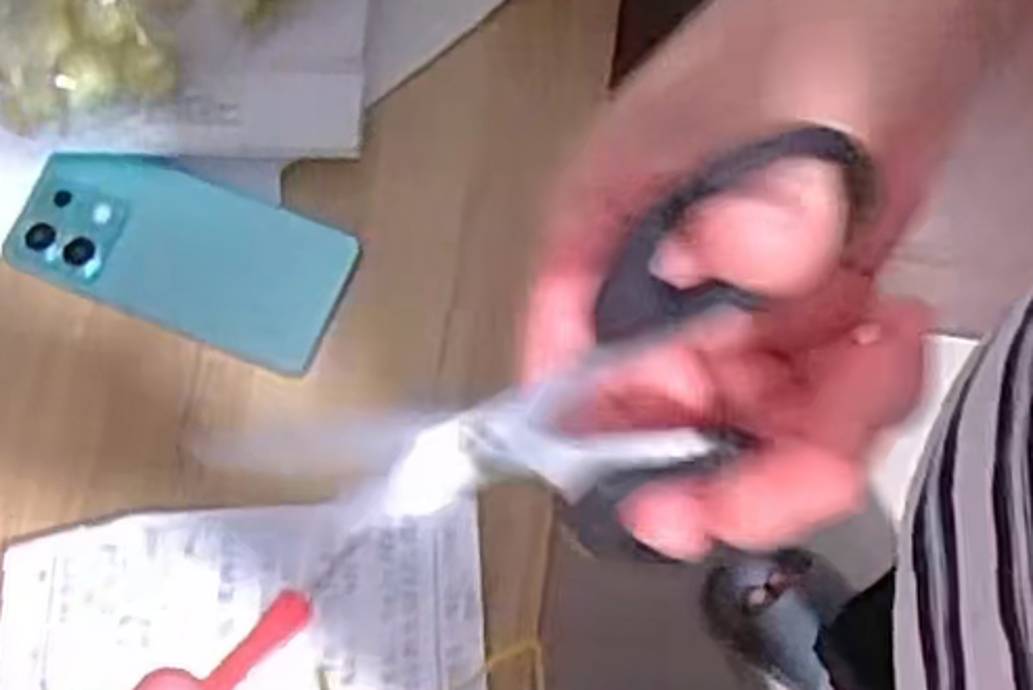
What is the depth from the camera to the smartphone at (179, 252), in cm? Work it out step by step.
Edges: (29, 193), (336, 315)
Actual size parallel to the image plane ≈ 15.9 cm
Size in the image = sqrt((336 - 29)^2 + (315 - 193)^2) = 330 px
Focal length ≈ 1340 px
Depth = focal length * actual size / size in the image = 1340 * 15.9 / 330 = 64.6 cm
